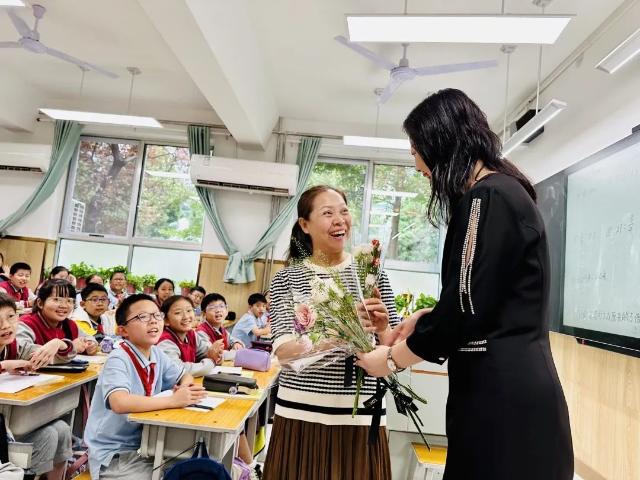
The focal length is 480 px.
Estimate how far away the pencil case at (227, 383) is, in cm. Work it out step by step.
Edge pixels: (202, 382), (258, 386)
Physical span ≈ 30.1 cm
Span in the image = √((258 − 202)² + (386 − 382)²) = 56 px
Depth = focal length × physical span ÷ span in the image = 480 × 30.1 ÷ 56 = 258.0 cm
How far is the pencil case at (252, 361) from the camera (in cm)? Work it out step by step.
Edge pixels: (234, 357), (270, 362)
Physical span ≈ 25.7 cm
Span in the image = √((270 − 234)² + (362 − 357)²) = 36 px
Depth = focal length × physical span ÷ span in the image = 480 × 25.7 ÷ 36 = 342.7 cm
